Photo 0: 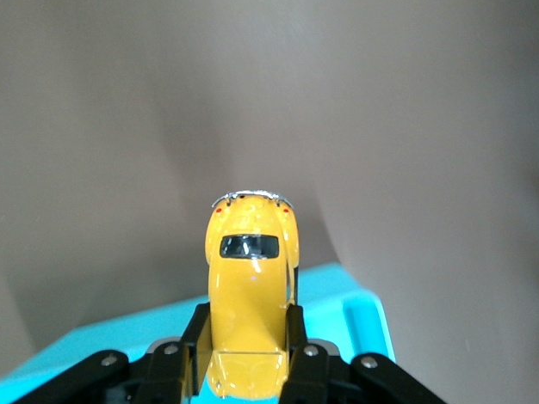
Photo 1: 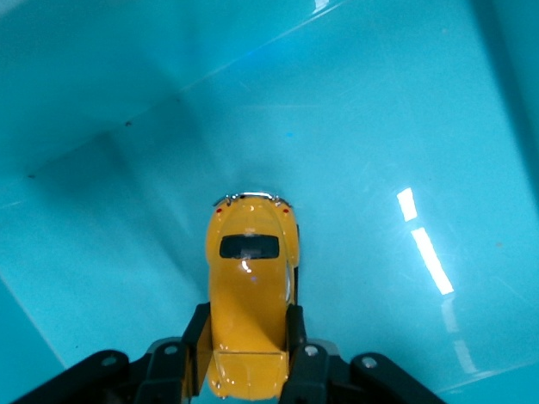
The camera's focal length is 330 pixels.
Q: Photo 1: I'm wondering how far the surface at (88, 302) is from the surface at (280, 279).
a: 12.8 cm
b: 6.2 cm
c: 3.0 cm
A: a
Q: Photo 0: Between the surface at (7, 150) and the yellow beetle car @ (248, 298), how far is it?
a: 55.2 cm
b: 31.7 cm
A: b
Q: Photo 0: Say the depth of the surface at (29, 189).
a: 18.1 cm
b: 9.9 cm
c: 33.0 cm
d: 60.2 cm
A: c
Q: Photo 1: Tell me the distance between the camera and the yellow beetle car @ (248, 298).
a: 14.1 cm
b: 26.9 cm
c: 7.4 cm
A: a
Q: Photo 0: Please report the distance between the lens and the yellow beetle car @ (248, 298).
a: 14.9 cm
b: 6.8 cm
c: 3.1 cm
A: a
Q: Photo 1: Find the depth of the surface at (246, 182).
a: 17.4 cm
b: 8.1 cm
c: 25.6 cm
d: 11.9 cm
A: a
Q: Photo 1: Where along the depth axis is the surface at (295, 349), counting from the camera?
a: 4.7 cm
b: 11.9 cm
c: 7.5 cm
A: b
